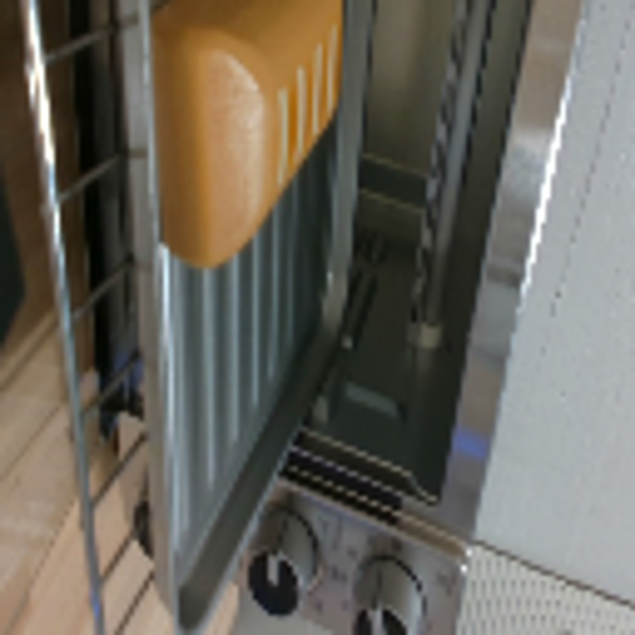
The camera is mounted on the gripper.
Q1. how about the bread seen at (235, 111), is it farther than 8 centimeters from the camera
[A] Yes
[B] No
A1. A

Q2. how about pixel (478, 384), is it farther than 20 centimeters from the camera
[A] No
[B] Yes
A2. B

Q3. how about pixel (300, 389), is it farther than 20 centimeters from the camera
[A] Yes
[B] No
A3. A

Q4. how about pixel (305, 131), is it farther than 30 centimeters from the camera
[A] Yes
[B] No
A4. B

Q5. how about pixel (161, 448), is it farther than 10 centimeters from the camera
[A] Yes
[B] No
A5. A

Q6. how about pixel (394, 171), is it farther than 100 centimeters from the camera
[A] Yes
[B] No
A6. B

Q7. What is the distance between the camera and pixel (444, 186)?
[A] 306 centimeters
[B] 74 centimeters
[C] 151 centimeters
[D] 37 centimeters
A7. D

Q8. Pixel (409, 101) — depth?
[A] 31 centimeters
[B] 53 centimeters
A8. B

